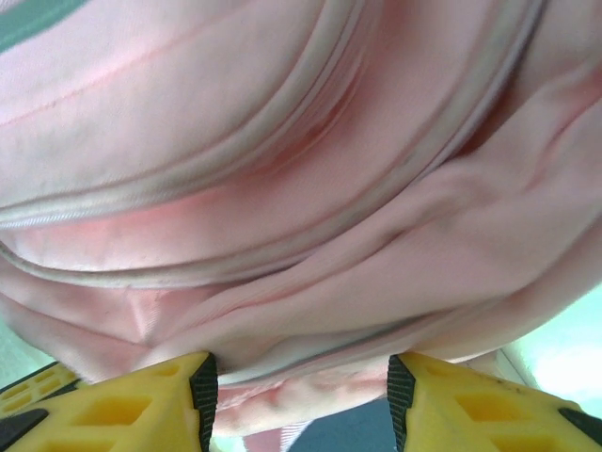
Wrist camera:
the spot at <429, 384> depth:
7 cm.
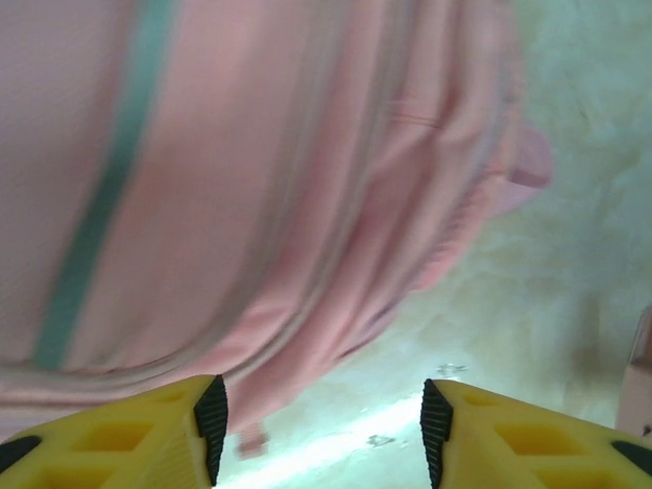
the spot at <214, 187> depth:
13 cm.
